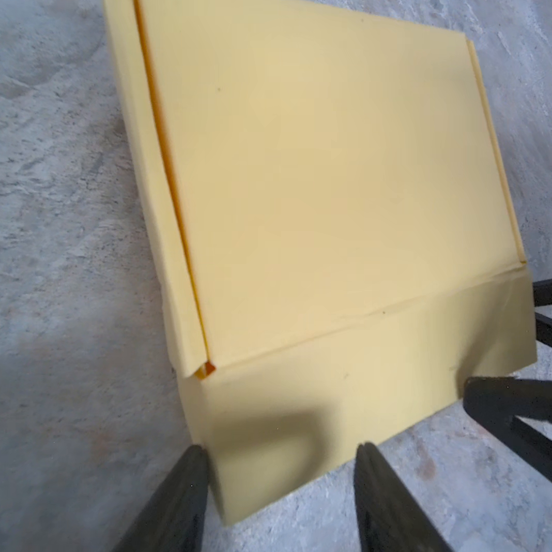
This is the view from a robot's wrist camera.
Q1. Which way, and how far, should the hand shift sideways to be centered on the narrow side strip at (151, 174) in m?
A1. left by 0.032

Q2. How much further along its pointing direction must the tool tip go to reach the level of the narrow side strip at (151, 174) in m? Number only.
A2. 0.028

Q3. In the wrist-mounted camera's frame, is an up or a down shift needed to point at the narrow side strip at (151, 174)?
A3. up

